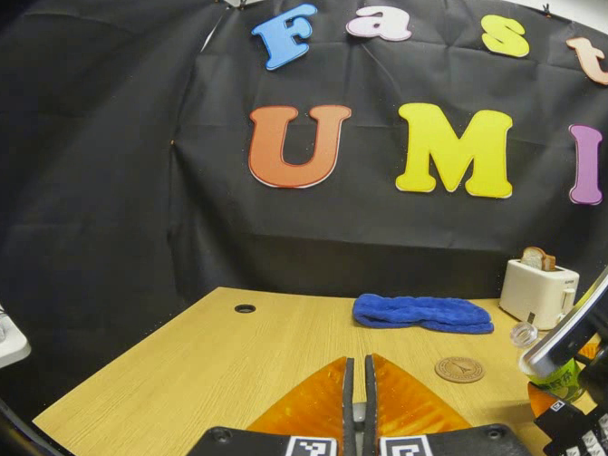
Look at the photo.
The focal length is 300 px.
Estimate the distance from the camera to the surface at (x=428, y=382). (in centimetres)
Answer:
36.3
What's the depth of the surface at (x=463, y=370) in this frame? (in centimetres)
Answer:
37.4
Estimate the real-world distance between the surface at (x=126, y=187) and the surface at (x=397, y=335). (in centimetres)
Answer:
85.5
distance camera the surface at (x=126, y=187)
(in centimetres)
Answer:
74.6
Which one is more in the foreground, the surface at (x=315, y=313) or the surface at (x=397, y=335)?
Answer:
surface at (x=397, y=335)
